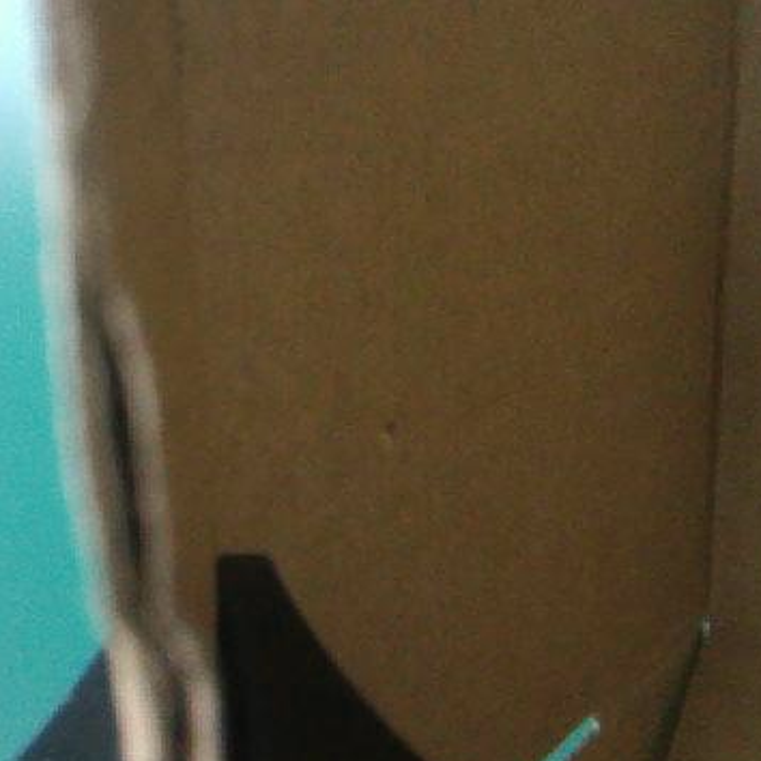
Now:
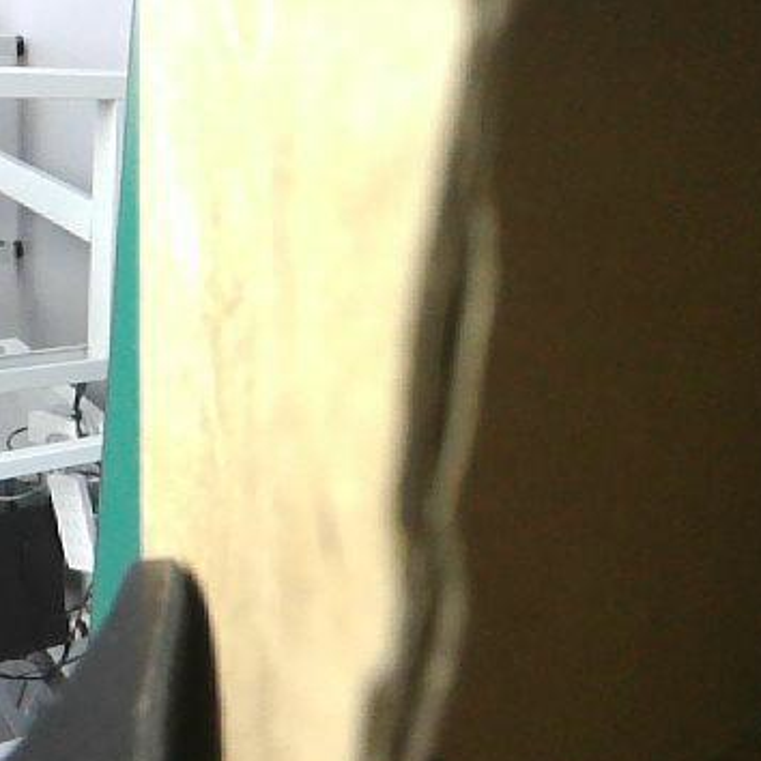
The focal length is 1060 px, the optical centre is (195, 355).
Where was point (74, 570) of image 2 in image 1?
out of view
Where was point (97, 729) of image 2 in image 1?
on the gripper
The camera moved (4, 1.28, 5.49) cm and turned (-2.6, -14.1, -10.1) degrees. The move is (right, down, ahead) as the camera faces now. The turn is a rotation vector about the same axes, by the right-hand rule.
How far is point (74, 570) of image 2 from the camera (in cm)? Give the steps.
Same point in image 1: out of view, so can't triangulate
Estimated depth ≈ 265.7 cm
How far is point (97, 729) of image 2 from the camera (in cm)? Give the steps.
Same point in image 1: it moves with the camera, so can't triangulate
Estimated depth ≈ 8.2 cm
